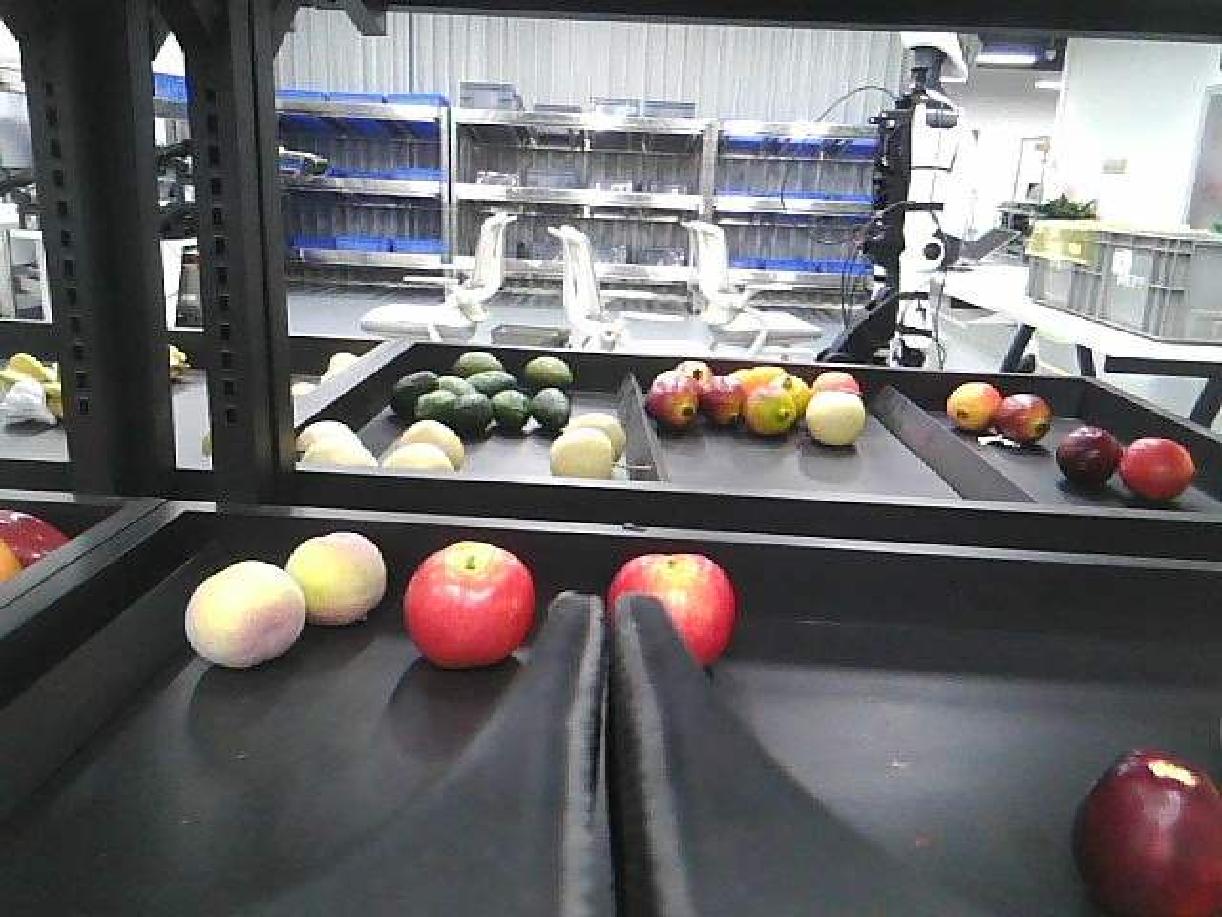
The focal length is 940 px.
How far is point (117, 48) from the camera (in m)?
0.80
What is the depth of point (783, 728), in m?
0.66
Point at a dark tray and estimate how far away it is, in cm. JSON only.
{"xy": [919, 482], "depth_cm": 121.3}
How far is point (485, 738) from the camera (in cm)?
8.3
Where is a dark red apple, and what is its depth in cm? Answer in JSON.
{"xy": [1089, 453], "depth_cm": 119.1}
